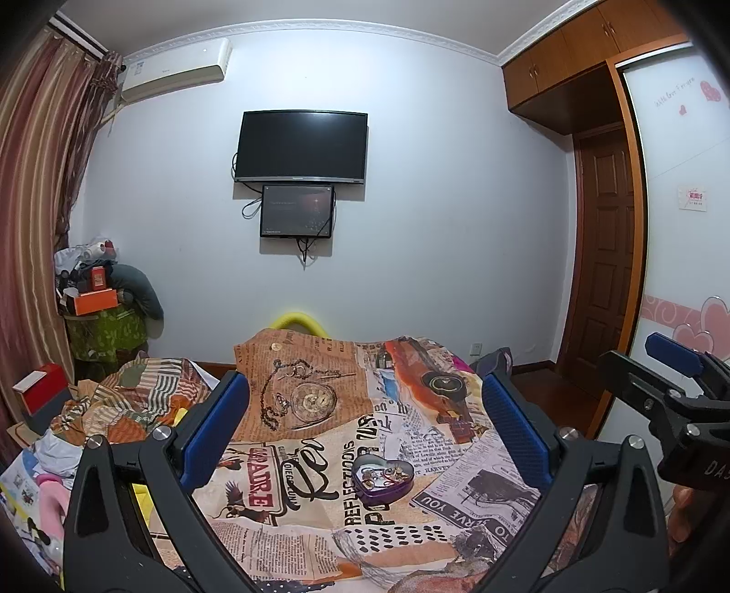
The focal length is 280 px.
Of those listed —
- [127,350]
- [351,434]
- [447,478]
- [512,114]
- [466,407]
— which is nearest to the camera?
[447,478]

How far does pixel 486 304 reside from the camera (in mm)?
1807

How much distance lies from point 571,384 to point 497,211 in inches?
59.02

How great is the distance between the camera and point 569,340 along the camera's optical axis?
5.951 ft

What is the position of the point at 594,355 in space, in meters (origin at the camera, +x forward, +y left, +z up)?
(1.529, -1.698, -0.455)

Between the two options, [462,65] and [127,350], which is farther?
[462,65]

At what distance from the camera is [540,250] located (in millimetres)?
1802

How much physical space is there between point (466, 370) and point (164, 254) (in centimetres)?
171.9

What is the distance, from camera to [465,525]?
27.2 centimetres

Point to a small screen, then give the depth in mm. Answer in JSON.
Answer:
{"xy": [296, 210], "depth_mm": 1422}

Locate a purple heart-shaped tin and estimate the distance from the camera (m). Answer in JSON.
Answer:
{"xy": [382, 476], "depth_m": 0.379}

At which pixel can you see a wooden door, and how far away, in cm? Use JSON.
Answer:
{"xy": [602, 273], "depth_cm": 148.8}

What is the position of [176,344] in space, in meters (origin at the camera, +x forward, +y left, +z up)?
(1.492, 1.224, -0.328)

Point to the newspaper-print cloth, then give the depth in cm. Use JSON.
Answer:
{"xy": [320, 457], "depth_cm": 45.8}

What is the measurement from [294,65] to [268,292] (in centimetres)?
146.3

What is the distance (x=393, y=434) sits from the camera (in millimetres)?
506

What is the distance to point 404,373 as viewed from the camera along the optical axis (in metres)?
0.912

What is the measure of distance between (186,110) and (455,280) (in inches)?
82.36

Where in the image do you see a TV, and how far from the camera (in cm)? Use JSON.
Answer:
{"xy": [300, 148], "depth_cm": 136.2}

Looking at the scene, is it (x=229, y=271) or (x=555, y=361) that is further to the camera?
(x=555, y=361)

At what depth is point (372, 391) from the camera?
728 millimetres

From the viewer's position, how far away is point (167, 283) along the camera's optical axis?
141.3cm
